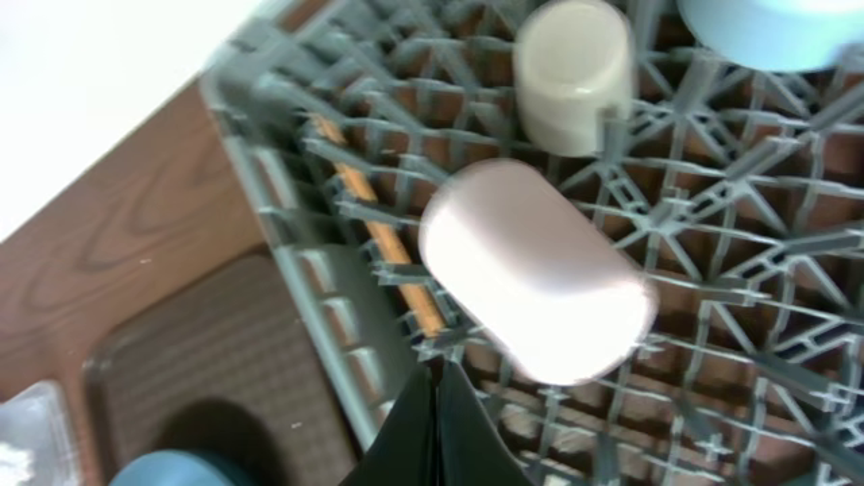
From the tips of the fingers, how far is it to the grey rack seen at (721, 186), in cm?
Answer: Distance is 27.0 centimetres.
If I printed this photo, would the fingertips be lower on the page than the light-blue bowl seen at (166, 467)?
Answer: No.
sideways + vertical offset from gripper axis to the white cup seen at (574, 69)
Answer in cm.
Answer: Move the gripper 7.4 centimetres right and 5.8 centimetres up.
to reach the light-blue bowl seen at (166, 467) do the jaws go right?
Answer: no
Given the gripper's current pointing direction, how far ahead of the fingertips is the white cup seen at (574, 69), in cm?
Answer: Still 17.0 centimetres.
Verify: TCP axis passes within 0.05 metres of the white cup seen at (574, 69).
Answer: no
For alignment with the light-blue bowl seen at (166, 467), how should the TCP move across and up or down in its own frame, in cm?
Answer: It's 23.4 centimetres left and 27.4 centimetres down.
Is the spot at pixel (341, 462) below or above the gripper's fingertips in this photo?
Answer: The spot at pixel (341, 462) appears below the gripper's fingertips in the photo.
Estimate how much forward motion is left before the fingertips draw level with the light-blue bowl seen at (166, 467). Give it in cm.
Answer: Roughly 19.4 centimetres ahead of the tips.
